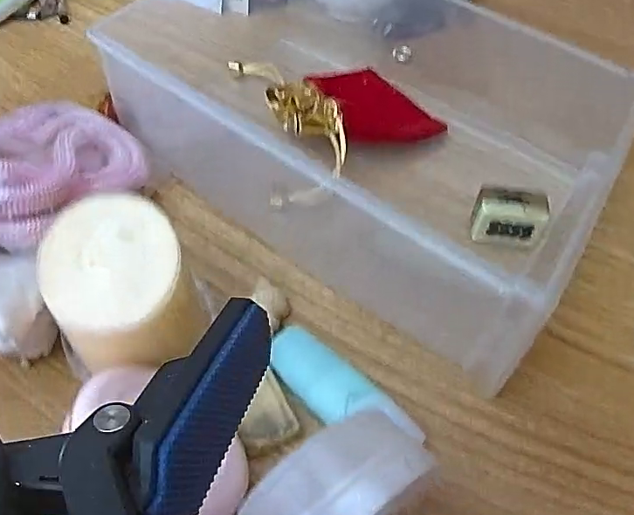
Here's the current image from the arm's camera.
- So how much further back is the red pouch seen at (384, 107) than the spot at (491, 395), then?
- 0.094m behind.
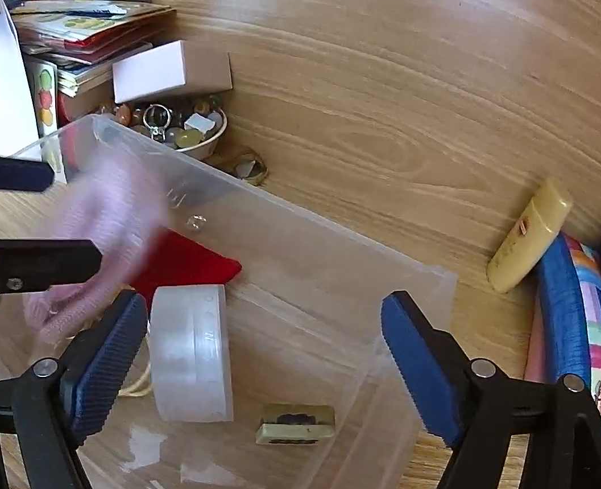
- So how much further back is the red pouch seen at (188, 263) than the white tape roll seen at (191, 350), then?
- 0.099m behind.
